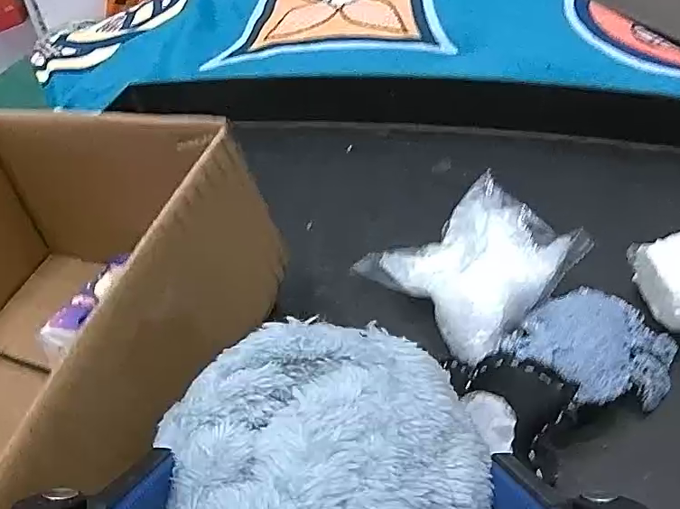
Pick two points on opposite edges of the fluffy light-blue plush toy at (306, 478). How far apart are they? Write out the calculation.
True size ≈ 6.0 cm
Edges: (171, 477), (491, 480)
Size in pixels = √((491 − 171)² + (480 − 477)²) = 320 px
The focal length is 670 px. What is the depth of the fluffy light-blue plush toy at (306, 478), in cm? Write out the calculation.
Distance = focal length × true size / size in pixels = 670 × 6.0 / 320 = 12.6 cm
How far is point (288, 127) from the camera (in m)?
0.39
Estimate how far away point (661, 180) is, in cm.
29.7
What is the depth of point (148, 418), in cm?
20.7
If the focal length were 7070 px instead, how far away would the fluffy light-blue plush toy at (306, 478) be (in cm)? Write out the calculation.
Distance = focal length × true size / size in pixels = 7070 × 6.0 / 320 = 132.6 cm
